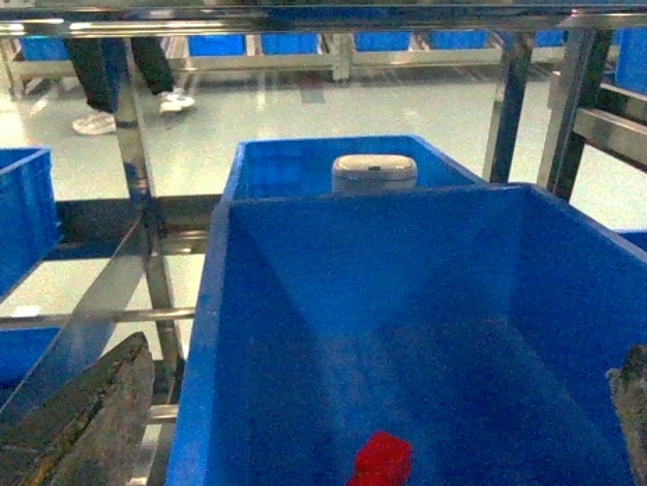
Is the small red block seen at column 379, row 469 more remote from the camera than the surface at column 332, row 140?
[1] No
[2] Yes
1
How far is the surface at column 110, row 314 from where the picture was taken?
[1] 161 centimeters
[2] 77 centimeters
2
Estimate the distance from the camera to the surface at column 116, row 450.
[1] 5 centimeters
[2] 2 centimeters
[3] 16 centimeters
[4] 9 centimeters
4
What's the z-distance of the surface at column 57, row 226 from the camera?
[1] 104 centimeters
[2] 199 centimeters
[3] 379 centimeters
1
